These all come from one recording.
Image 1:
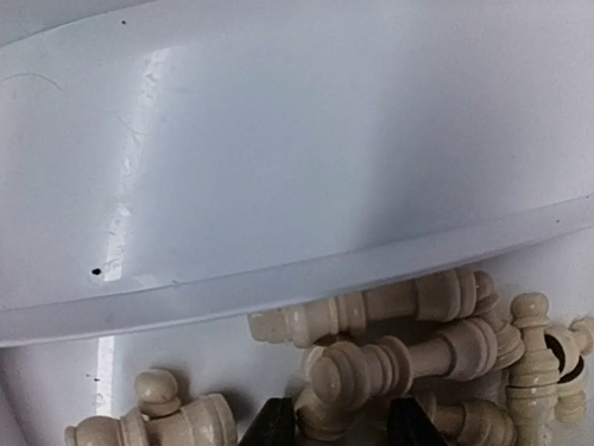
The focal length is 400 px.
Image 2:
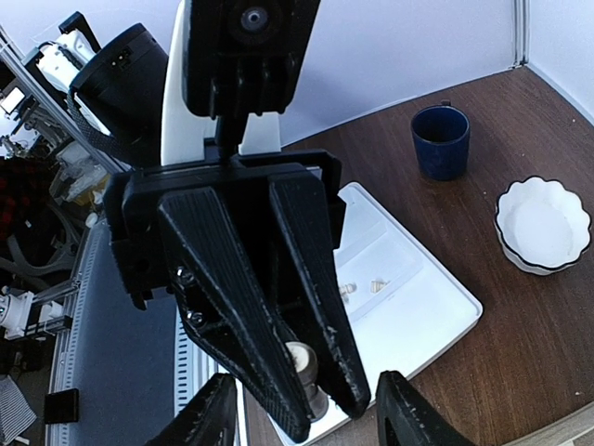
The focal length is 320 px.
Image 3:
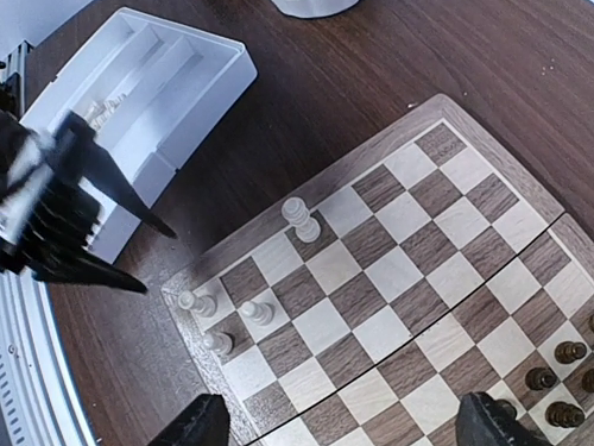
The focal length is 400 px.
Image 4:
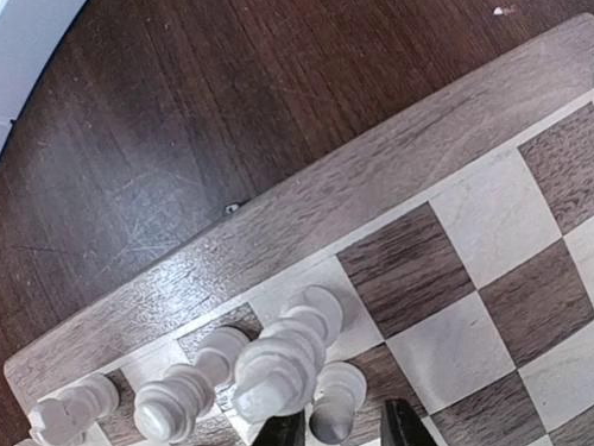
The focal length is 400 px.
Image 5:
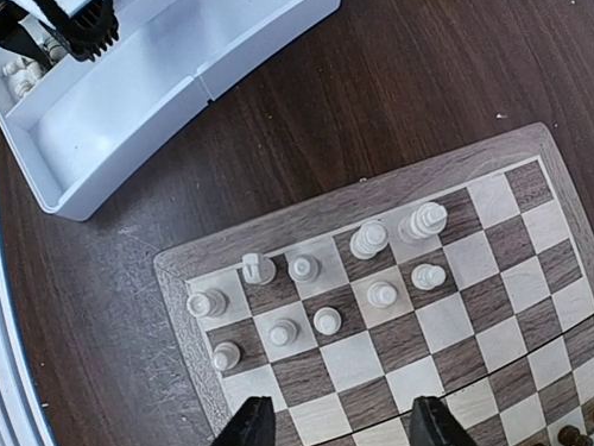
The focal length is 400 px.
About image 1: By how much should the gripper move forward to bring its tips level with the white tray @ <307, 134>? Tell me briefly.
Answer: 0.037 metres.
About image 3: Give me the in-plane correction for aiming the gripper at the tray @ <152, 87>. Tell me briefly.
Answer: Just 0.210 metres left and 0.041 metres up.
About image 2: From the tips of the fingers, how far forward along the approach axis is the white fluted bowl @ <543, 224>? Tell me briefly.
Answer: About 0.252 metres along the axis.
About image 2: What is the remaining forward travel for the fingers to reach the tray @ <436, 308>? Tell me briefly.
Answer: 0.220 metres forward.
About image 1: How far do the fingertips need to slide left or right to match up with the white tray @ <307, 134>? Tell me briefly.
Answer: Something like 0.009 metres left.
